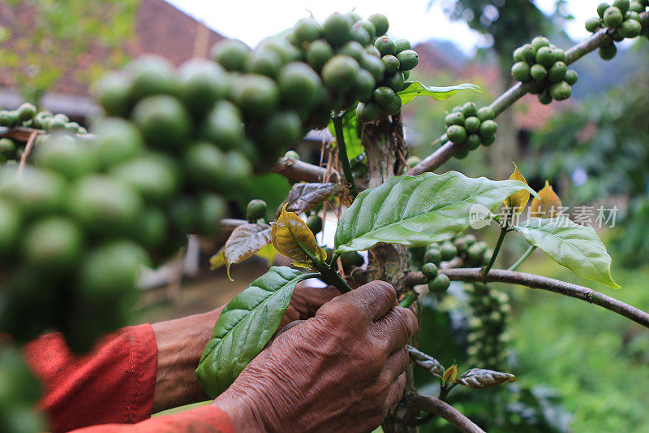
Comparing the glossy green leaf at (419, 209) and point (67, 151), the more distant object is the glossy green leaf at (419, 209).
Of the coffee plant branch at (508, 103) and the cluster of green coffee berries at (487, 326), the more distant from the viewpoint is the cluster of green coffee berries.
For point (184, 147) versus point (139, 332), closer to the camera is point (184, 147).
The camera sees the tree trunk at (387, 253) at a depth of 0.410m.
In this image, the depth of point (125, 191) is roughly 0.210m.
